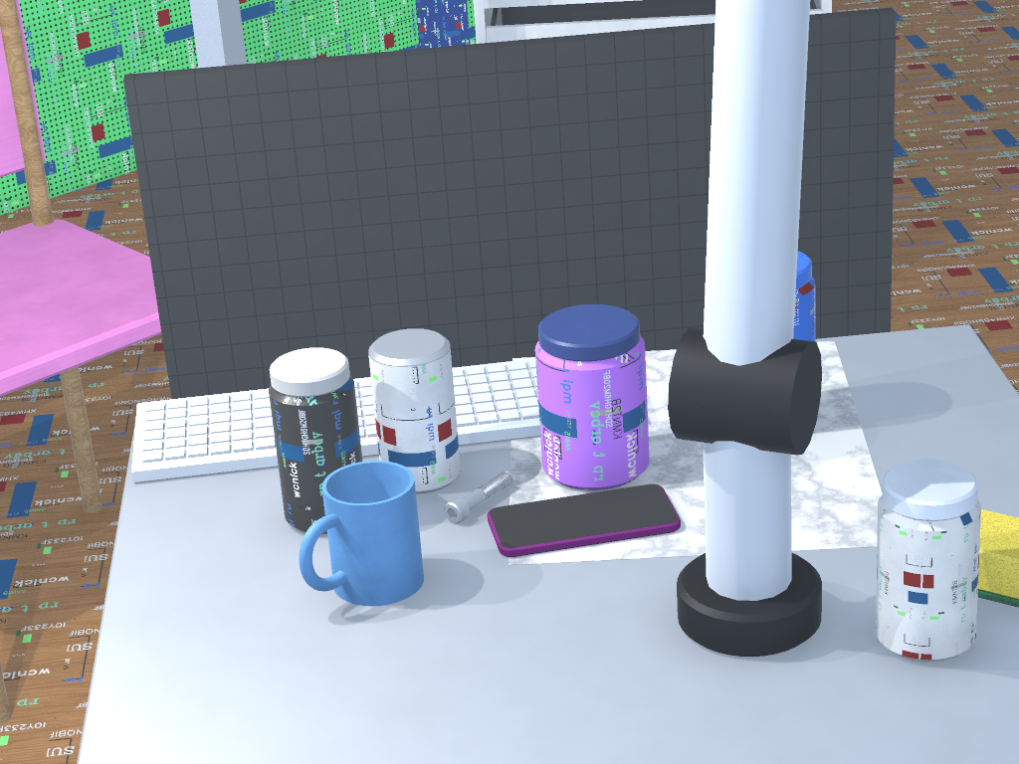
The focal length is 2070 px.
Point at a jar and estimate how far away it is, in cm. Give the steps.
Pixel: (592, 397)
Endpoints: (588, 304), (595, 489)
Size in the image = √((595 - 588)² + (489 - 304)²) = 185 px
Physical size ≈ 15.0 cm
Distance from the camera = focal length × physical size / size in the image = 2070 × 15.0 / 185 = 167.8 cm
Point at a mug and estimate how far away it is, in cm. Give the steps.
Pixel: (368, 534)
Endpoints: (351, 463), (364, 605)
Size in the image = √((364 - 351)² + (605 - 463)²) = 143 px
Physical size ≈ 10.7 cm
Distance from the camera = focal length × physical size / size in the image = 2070 × 10.7 / 143 = 154.9 cm
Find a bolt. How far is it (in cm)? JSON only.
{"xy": [476, 497], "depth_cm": 165.3}
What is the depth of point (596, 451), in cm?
165.5
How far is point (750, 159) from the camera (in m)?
1.338
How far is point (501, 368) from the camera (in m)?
1.856
